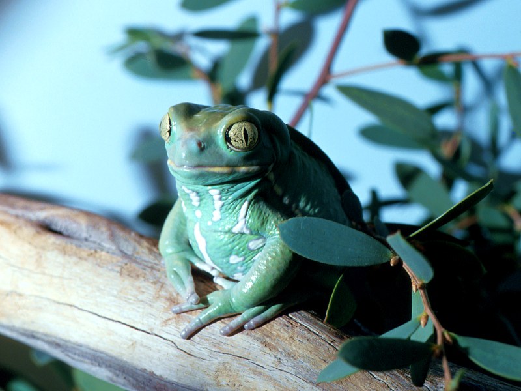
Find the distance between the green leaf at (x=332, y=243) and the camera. Looks like 15.2 centimeters.
